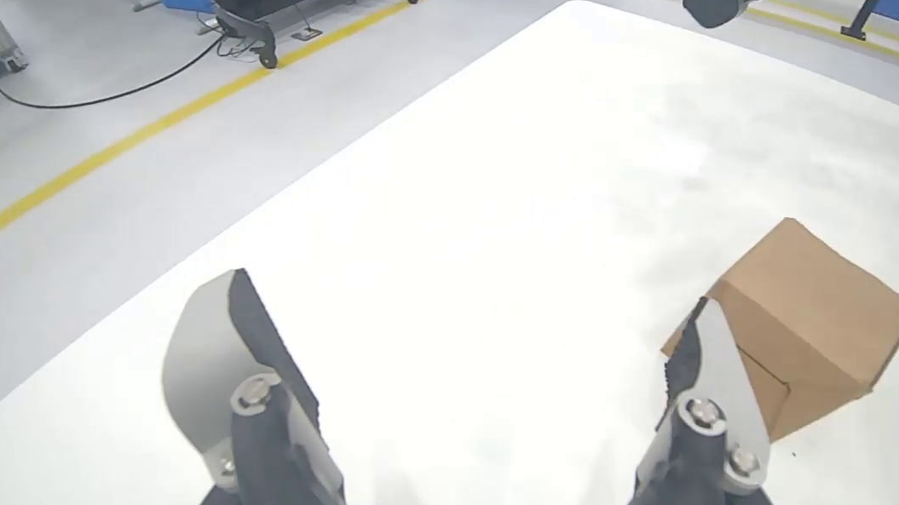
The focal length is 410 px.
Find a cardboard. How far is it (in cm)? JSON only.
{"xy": [819, 329], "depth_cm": 19.4}
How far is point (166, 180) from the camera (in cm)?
130.3
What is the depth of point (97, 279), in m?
1.054
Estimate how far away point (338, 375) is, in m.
0.249
